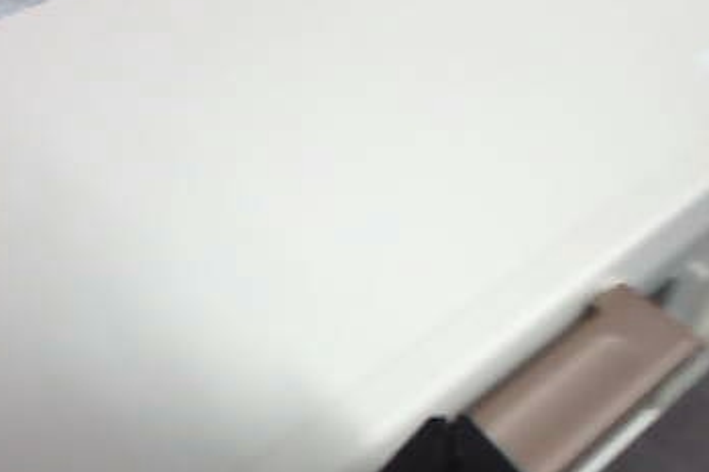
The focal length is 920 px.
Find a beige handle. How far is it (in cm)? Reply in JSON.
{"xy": [593, 401], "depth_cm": 22.1}
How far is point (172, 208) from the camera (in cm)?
23.4
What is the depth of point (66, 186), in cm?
23.6
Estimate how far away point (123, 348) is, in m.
0.206
